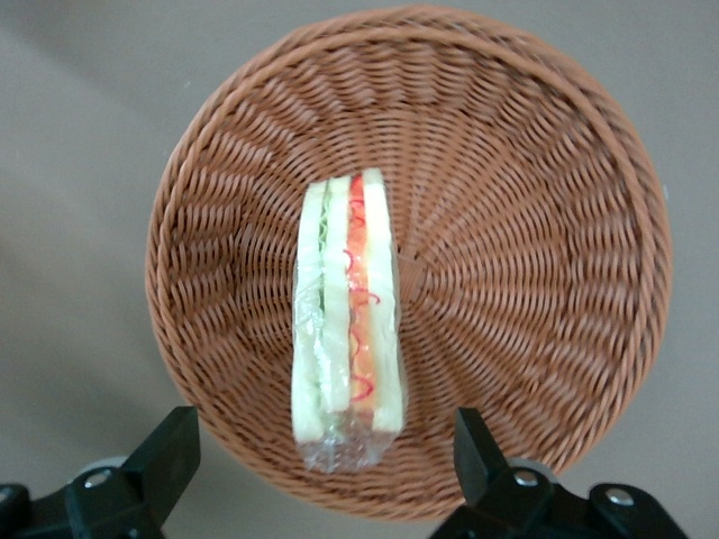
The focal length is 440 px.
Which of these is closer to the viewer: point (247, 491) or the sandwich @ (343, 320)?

The sandwich @ (343, 320) sits closer.

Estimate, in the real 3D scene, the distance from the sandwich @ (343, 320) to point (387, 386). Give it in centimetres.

About 3.6 centimetres, straight-line.

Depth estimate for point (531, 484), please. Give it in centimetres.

About 10.1 centimetres.

